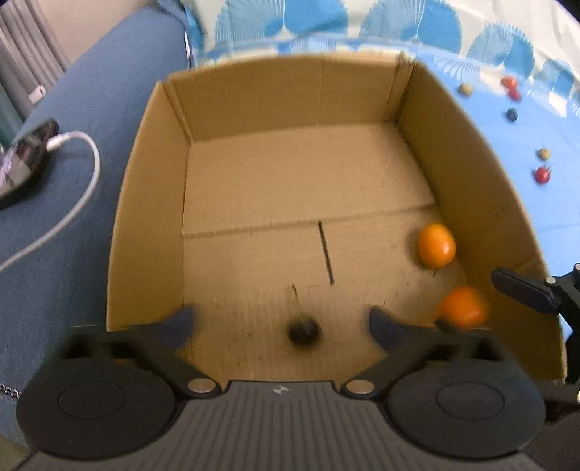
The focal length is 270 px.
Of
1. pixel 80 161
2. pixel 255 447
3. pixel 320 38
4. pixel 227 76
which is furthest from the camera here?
pixel 320 38

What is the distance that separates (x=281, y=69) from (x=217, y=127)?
104 mm

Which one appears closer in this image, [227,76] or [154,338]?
[154,338]

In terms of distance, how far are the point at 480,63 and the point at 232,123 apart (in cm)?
66.8

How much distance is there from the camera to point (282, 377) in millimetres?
201

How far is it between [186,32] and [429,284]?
0.577 m

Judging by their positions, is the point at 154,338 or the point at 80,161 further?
the point at 80,161

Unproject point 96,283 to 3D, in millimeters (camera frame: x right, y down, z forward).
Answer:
(-141, 31, 166)

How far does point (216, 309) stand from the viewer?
0.227 meters

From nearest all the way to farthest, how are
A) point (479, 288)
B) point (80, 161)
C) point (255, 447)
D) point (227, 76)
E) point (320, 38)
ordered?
1. point (255, 447)
2. point (80, 161)
3. point (479, 288)
4. point (227, 76)
5. point (320, 38)

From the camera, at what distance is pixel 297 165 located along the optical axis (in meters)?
0.287

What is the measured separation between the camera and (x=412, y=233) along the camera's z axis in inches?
9.72

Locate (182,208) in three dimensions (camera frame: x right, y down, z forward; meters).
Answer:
(-0.104, -0.035, 0.265)

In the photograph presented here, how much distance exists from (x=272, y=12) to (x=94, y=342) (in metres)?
0.583

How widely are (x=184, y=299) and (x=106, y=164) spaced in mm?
142

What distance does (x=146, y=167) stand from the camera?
19.2 cm

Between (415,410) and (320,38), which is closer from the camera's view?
(415,410)

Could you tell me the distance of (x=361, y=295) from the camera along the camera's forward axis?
0.748 ft

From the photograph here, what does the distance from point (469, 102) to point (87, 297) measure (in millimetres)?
623

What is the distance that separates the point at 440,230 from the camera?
214 mm

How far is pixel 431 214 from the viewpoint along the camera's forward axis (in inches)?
9.95

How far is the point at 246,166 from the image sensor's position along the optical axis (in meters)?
0.289

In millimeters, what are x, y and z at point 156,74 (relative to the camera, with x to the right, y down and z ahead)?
(-172, -227, 283)
